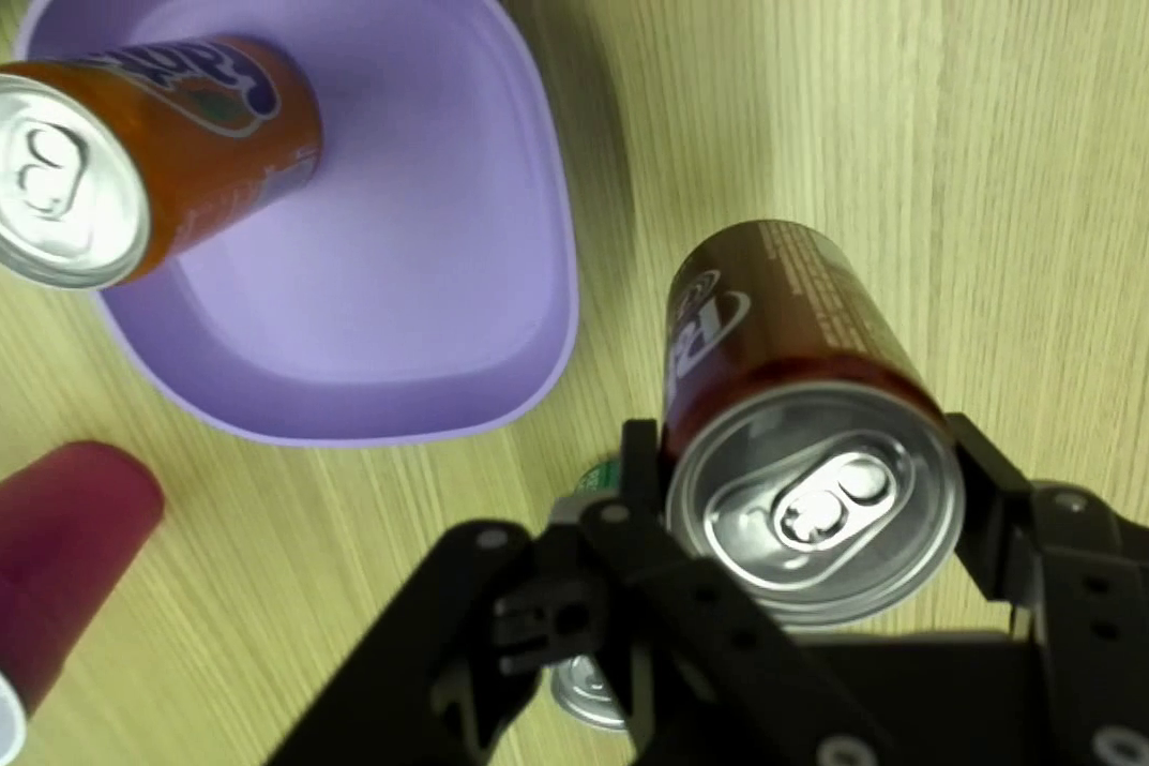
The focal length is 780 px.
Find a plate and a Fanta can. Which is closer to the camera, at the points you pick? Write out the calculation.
Plate: at (388, 235), depth: about 30.8 cm
Fanta can: at (226, 139), depth: about 22.5 cm
Compare the depths: 22.5 < 30.8
Closer to the camera: Fanta can
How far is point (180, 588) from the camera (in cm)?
40.6
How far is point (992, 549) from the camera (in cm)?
13.7
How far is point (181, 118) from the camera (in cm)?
20.9
